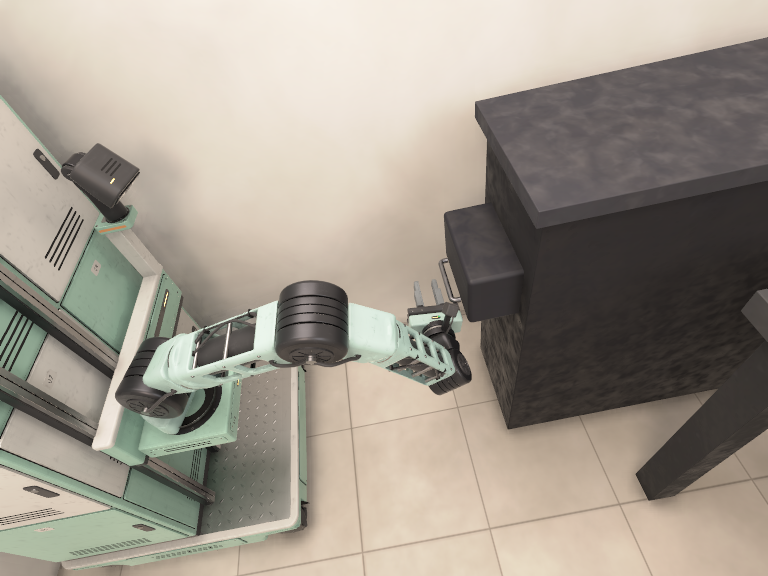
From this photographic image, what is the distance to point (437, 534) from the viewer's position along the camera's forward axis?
116.7cm

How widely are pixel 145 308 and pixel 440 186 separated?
78.6 cm

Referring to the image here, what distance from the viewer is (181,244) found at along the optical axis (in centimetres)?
119.9

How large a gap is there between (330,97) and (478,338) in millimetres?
953

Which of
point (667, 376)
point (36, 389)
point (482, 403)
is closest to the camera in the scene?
point (36, 389)

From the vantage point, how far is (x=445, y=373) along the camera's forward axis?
78.5 cm

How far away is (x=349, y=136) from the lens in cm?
102.2

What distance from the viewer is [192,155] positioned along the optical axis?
1.004m

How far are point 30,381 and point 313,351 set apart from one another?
50.1 cm

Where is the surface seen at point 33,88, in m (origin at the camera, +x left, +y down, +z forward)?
(0.695, -0.396, 0.853)

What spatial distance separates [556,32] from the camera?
35.73 inches

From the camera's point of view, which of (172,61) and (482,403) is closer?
(172,61)

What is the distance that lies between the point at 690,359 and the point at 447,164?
807 mm

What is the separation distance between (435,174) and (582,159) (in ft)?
1.647

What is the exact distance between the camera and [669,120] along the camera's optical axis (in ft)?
2.317

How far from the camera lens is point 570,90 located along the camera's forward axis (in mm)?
810

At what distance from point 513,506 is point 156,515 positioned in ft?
2.934

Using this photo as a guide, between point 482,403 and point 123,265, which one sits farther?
point 482,403

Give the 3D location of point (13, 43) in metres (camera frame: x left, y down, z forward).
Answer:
(0.683, -0.450, 0.792)

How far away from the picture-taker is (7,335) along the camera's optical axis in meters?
0.678

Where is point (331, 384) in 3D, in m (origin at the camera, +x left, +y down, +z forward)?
(0.184, 0.338, 1.507)

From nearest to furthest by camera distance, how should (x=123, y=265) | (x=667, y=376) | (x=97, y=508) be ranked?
1. (x=97, y=508)
2. (x=123, y=265)
3. (x=667, y=376)
